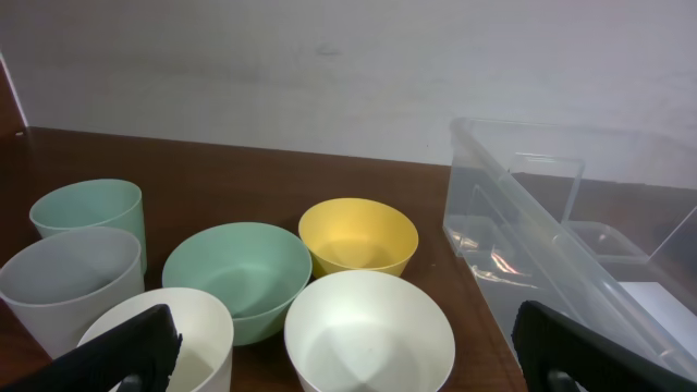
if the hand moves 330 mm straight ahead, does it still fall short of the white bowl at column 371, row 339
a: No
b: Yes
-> a
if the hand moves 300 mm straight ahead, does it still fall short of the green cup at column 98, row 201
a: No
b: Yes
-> a
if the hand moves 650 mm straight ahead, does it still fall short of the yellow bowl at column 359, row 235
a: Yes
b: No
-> b
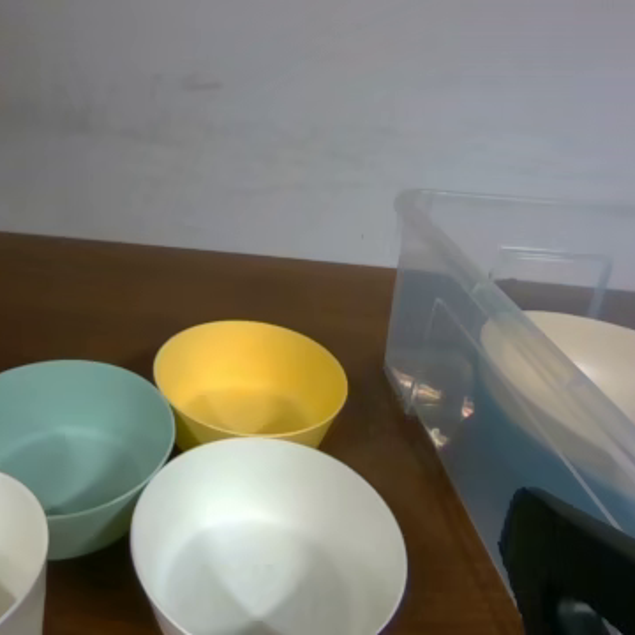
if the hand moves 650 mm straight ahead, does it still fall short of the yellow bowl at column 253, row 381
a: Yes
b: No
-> b
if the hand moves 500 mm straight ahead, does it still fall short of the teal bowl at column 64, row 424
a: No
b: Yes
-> a
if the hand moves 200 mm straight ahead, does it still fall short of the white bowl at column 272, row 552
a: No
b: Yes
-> a
